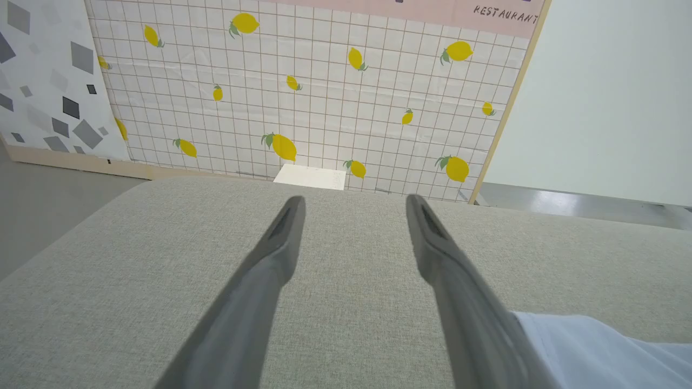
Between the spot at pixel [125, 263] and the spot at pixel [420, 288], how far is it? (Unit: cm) 28.7 centimetres.
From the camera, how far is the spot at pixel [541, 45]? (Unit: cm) 84.8 centimetres.
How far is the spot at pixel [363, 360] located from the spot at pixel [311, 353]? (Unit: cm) 3.8 centimetres.
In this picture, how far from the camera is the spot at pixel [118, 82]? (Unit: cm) 81.6 centimetres.
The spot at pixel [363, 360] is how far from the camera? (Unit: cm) 18.9 centimetres.
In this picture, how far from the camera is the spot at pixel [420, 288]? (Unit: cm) 24.9 centimetres.
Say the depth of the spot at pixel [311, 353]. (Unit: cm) 19.1 centimetres.
